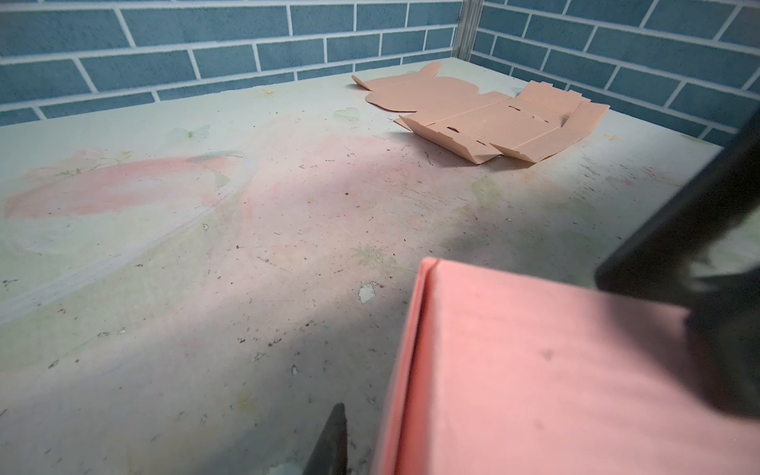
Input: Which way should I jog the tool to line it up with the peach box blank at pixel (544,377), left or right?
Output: Right
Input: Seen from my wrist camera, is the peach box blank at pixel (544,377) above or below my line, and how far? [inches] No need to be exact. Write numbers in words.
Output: Two inches up
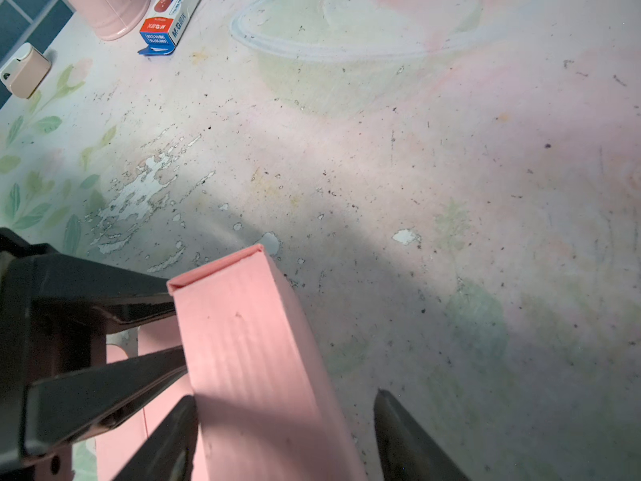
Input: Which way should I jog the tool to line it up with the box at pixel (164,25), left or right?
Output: Left
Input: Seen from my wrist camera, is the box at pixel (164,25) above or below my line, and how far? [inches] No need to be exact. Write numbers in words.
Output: Six inches up
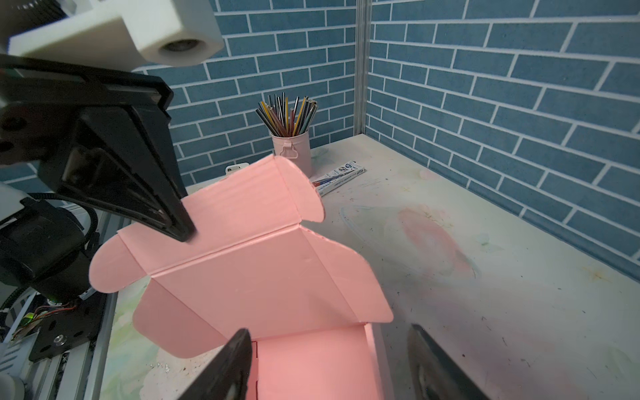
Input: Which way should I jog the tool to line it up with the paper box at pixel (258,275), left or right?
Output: Left
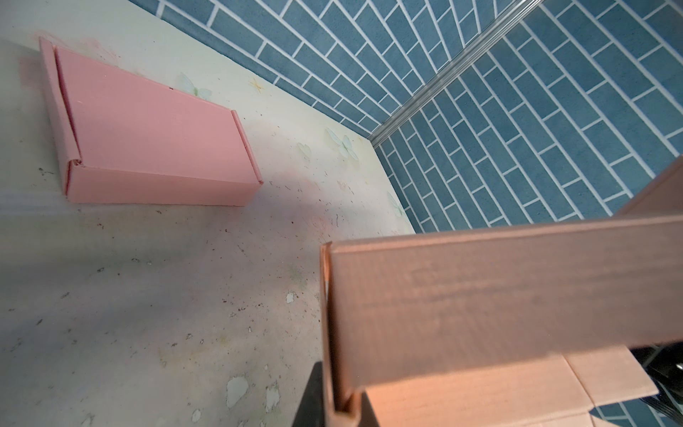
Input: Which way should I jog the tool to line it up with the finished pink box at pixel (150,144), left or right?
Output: Left
